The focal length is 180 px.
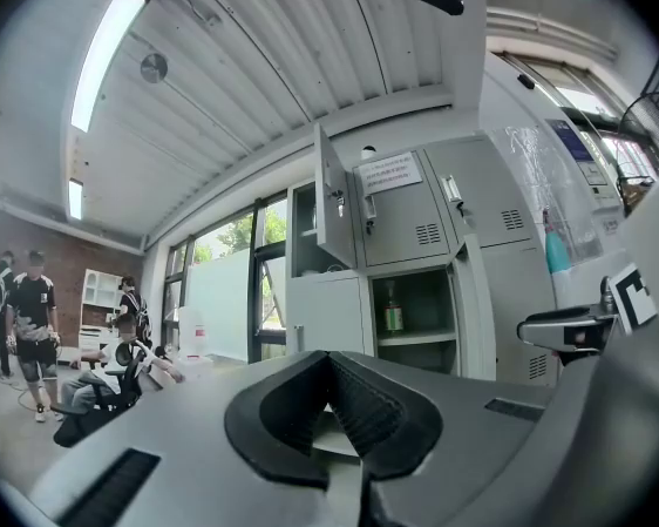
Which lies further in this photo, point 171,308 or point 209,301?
point 171,308

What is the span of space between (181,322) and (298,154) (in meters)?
1.872

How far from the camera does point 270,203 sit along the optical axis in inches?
78.34

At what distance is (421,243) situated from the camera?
1.683ft

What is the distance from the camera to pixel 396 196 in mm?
578

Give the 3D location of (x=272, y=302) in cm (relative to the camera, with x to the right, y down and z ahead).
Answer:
(-61.6, 42.2, 184.5)

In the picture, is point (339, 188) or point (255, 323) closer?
point (339, 188)

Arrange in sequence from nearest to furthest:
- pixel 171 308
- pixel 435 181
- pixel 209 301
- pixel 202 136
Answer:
pixel 435 181
pixel 202 136
pixel 209 301
pixel 171 308

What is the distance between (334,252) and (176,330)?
3696 millimetres

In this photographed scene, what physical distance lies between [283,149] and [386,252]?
4.937ft

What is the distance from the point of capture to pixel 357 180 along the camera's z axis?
65.7 centimetres

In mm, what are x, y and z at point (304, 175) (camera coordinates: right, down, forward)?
(-257, -901, 1687)

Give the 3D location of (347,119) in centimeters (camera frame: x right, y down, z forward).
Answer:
(15.2, -119.0, 121.5)

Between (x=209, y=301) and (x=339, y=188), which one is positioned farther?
(x=209, y=301)

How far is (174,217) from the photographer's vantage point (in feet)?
7.463

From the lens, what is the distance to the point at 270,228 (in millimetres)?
1935

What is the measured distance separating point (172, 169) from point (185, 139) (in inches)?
22.00

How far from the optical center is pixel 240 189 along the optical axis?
69.57 inches

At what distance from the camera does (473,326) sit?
0.296m

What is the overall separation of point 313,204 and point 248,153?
4.664 ft

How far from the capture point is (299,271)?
0.707 meters

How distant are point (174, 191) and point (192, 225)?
59.7 cm

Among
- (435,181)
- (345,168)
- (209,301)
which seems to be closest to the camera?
(435,181)
